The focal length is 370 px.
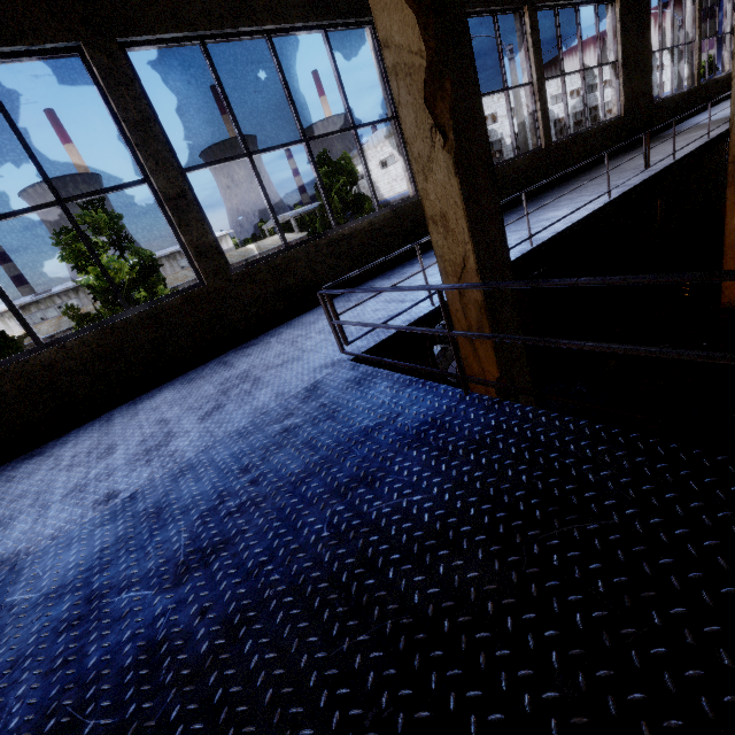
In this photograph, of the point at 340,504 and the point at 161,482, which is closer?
the point at 340,504

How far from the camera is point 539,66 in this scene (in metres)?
7.92

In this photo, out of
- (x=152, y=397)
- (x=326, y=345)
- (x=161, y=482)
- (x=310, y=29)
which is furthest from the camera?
(x=310, y=29)

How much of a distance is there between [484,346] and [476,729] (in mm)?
3097

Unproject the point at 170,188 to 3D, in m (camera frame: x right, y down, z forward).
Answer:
(-2.37, -2.15, 4.43)

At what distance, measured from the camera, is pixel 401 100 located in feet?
9.80

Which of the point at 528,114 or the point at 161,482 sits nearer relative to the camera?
the point at 161,482

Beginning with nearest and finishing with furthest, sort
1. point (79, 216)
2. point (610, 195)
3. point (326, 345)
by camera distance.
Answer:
1. point (326, 345)
2. point (610, 195)
3. point (79, 216)

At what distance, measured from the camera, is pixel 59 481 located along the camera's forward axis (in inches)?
119

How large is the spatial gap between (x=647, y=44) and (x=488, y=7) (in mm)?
7109

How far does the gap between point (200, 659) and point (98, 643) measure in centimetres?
54

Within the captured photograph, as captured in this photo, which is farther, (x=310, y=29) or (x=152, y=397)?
(x=310, y=29)

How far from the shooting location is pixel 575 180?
8.62 meters

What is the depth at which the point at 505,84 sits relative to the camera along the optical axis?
24.7 feet

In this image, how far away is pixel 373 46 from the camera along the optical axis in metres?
5.82

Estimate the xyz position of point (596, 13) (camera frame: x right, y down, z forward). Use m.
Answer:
(5.60, -8.65, 8.98)

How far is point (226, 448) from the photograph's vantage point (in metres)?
2.56

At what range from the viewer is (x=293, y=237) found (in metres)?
28.4

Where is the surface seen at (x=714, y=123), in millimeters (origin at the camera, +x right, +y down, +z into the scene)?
(8907, -6257, 9422)

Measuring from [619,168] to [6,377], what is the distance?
440 inches

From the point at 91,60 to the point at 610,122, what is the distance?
11.7 meters

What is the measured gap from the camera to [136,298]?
63.5 feet

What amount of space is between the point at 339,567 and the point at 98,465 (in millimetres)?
2707
